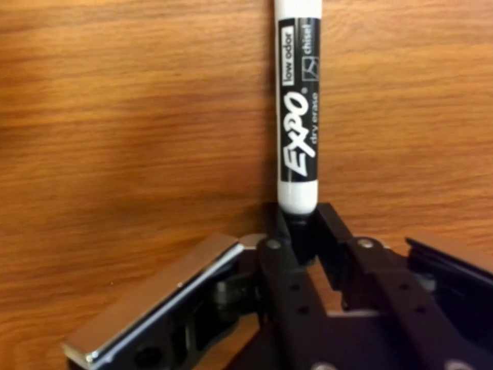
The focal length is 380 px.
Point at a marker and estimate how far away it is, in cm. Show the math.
Location: (304, 85)
Edge pixels: (276, 107), (318, 107)
Apparent span = 318 - 276 = 42 px
Actual span: about 1.7 cm
Depth = focal length * actual span / apparent span = 380 * 1.7 / 42 = 15.4 cm
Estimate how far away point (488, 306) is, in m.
0.11
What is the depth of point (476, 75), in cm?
17.7
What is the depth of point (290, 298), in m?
0.09
